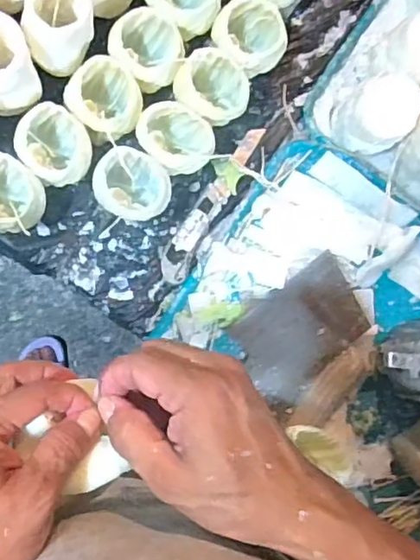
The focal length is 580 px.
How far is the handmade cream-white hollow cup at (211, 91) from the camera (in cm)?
62.3
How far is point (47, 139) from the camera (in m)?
0.566
